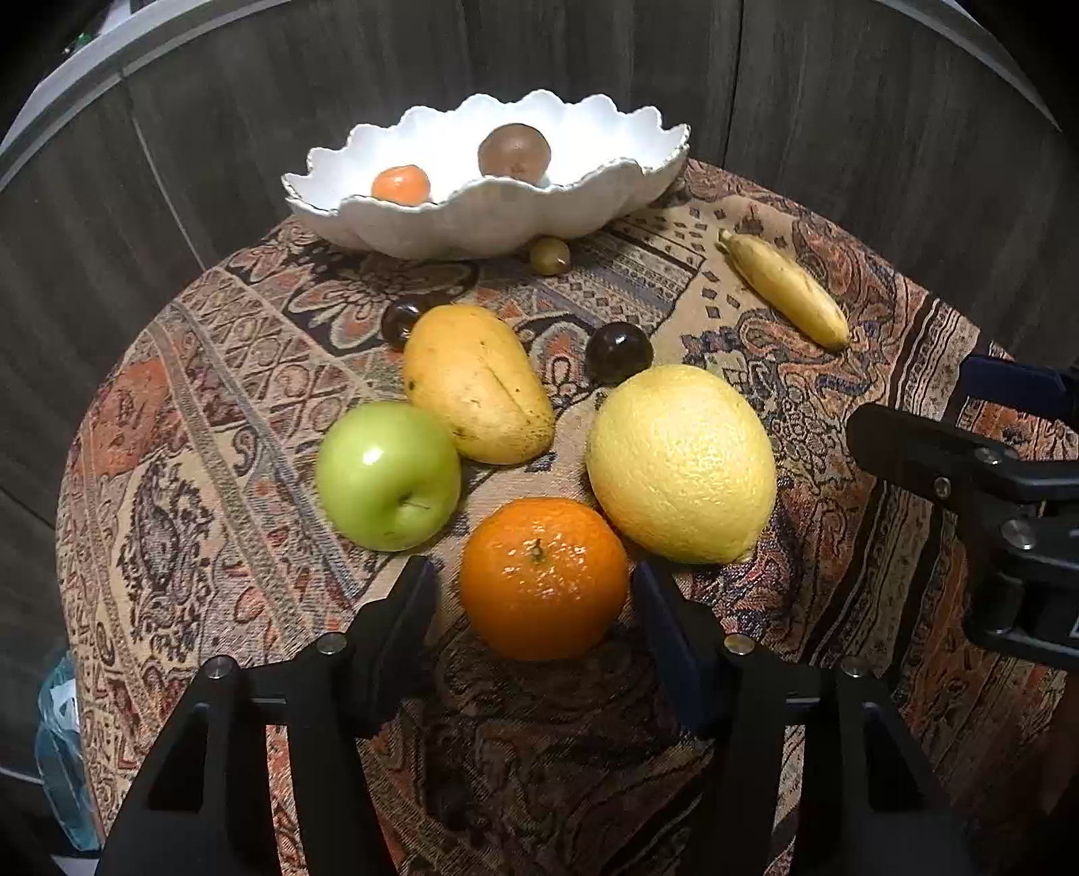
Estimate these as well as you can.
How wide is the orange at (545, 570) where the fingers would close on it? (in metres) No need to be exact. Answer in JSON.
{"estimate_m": 0.04}
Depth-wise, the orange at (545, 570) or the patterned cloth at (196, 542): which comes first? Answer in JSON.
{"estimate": "orange"}
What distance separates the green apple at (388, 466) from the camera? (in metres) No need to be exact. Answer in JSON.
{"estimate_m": 0.11}
